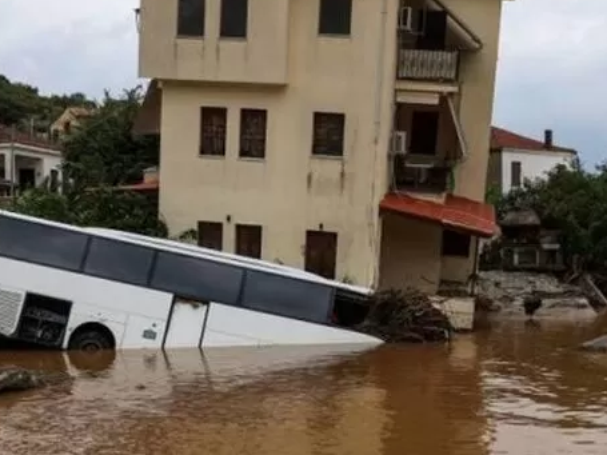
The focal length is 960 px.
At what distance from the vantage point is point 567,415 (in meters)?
13.5

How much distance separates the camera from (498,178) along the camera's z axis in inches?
2127

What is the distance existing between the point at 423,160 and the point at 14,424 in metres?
17.3

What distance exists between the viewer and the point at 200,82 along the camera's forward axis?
2540 cm

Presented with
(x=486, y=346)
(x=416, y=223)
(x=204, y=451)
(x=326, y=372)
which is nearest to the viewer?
(x=204, y=451)

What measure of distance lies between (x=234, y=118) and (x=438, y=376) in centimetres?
1102

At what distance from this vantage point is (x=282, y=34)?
24760 millimetres

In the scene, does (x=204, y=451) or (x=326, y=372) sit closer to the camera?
(x=204, y=451)

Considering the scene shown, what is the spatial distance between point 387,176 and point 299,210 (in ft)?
9.16

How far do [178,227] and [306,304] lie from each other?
25.6 feet

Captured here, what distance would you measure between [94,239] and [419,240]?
12.7 meters

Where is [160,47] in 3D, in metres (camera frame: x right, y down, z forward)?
(-3.75, -4.72, 25.26)

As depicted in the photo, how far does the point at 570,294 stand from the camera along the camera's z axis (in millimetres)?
31869

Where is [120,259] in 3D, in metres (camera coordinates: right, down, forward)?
(-3.50, 0.61, 18.35)

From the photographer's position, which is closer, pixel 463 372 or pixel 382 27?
pixel 463 372

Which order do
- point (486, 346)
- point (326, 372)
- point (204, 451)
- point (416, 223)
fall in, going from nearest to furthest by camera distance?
point (204, 451) → point (326, 372) → point (486, 346) → point (416, 223)

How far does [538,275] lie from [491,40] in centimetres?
896

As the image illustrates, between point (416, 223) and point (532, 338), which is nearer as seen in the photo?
point (532, 338)

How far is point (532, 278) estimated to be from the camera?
109ft

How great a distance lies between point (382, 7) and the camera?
24.9 meters

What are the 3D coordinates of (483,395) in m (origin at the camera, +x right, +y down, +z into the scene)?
(2.84, 2.66, 15.25)

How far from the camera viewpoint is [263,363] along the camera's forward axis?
688 inches

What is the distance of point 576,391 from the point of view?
51.7 feet
